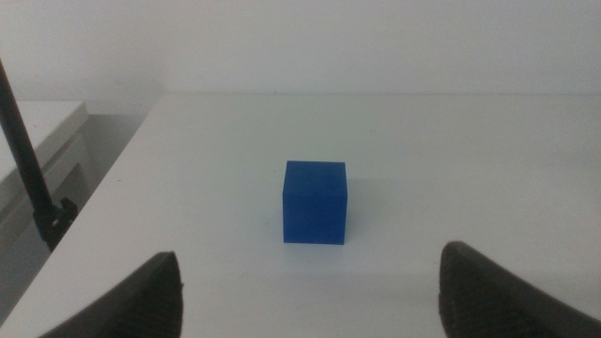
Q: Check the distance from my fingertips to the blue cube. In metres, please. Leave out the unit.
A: 0.206
